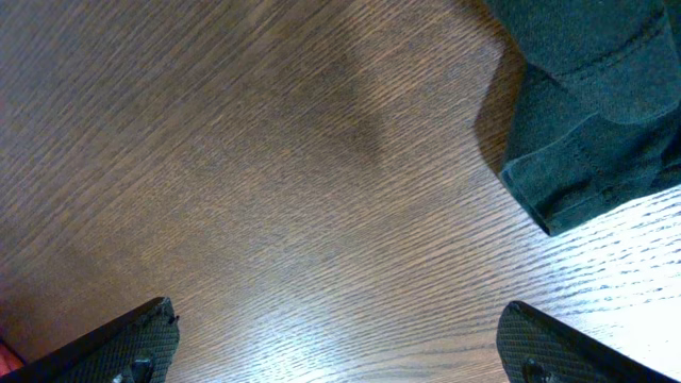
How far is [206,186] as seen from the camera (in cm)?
16.5

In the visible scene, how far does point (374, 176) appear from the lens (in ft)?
0.480

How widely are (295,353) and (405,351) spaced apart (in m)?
0.063

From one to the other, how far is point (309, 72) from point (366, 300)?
0.364 ft

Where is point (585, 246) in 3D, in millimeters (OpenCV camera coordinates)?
(102, 23, 140)

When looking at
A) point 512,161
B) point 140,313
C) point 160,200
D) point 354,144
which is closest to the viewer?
point 140,313

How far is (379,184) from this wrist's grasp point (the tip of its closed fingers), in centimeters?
6.7

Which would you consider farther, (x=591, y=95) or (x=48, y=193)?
(x=48, y=193)

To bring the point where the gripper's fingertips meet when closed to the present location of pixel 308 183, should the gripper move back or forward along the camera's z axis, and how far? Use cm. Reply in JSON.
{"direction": "forward", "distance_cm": 5.9}

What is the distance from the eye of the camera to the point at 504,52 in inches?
4.68

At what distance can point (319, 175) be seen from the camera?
0.495 ft

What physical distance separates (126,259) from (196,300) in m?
0.046

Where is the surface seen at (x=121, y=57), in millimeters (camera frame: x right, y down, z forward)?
(-93, -57, 148)

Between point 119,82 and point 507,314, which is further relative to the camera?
point 119,82

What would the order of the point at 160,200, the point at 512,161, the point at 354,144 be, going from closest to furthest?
1. the point at 512,161
2. the point at 354,144
3. the point at 160,200

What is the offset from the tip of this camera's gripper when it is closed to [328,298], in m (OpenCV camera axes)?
(-0.005, 0.021, 0.082)

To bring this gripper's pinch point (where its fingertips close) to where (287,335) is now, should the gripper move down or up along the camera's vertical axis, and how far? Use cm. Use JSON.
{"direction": "down", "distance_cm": 4.7}

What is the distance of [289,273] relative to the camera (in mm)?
176

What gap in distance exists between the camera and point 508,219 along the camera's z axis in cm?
14.2

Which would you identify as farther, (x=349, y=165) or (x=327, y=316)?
(x=327, y=316)

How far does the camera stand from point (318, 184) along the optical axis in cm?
15.3

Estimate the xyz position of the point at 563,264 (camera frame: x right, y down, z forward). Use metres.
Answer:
(0.096, 0.031, 0.145)

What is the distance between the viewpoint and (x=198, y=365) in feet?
0.721

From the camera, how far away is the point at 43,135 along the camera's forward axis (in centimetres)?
17.3

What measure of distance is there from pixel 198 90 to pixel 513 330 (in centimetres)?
14.3

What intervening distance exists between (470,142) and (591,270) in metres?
0.077

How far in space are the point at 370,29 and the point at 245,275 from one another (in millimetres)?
133
